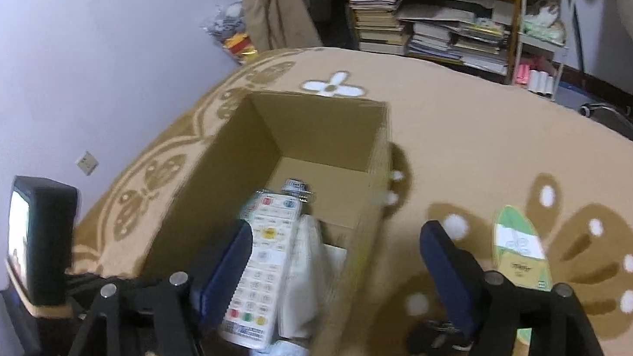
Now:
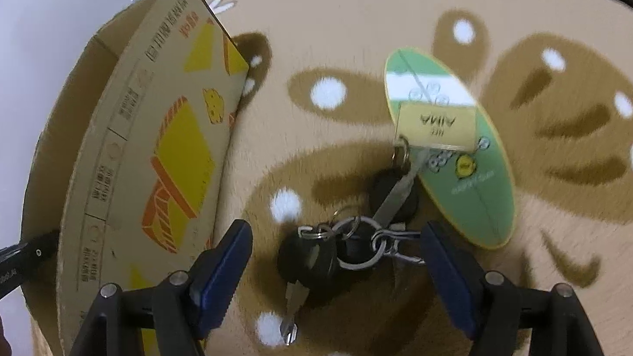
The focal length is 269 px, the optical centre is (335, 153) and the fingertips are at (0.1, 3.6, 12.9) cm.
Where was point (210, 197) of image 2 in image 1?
[359, 288]
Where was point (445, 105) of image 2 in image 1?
[527, 256]
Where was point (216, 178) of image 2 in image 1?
[363, 271]
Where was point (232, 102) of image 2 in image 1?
[382, 212]
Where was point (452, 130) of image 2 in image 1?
[527, 274]
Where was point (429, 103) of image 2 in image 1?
[518, 253]
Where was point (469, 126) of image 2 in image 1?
[537, 273]
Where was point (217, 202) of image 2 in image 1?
[360, 290]
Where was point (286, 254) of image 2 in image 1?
[417, 336]
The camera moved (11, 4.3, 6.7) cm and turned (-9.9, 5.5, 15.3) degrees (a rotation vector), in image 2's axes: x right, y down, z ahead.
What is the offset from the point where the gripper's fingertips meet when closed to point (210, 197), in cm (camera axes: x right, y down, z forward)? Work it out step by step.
Match in image 1: (359, 288)
Lens distortion: too large to triangulate
Depth by eye ≈ 16.6 cm
Right of the camera ≈ -8.5 cm
Down from the camera ≈ 3.0 cm
Offset = (right, down, depth) − fingertips = (-8.5, 3.0, 16.6) − (0.1, 3.6, 12.9) = (-8.6, -0.6, 3.7) cm
Between the fingers? no
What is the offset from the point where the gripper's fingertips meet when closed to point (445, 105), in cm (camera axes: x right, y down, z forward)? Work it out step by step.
Match in image 1: (527, 256)
Lens distortion: too large to triangulate
Depth by eye ≈ 15.1 cm
Right of the camera ≈ 6.7 cm
Down from the camera ≈ -2.9 cm
Offset = (right, down, depth) − fingertips = (6.7, -2.9, 15.1) − (0.1, 3.6, 12.9) = (6.6, -6.5, 2.2) cm
Between the fingers? no
